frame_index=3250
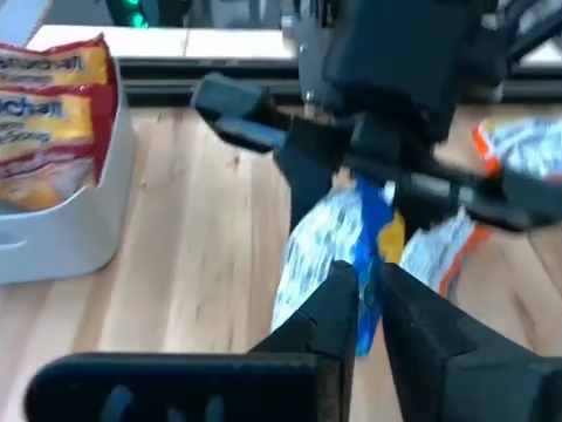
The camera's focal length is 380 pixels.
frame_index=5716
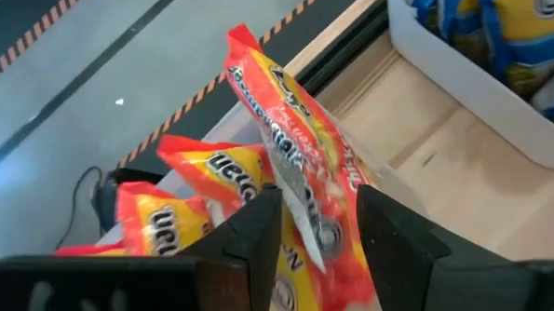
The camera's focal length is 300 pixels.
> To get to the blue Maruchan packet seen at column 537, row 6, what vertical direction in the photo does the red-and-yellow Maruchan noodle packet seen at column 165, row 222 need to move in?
Up.
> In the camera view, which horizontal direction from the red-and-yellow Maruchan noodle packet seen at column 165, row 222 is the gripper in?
Right.
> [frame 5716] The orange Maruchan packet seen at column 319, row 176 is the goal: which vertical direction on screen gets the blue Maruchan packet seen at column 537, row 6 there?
Down.
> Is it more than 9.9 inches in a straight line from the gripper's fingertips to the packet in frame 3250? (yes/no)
Yes.
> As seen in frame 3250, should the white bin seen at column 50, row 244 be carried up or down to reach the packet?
Up.
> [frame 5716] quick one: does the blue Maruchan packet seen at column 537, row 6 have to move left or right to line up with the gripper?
Left.
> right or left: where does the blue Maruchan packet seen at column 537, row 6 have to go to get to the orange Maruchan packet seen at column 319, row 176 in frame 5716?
Left.
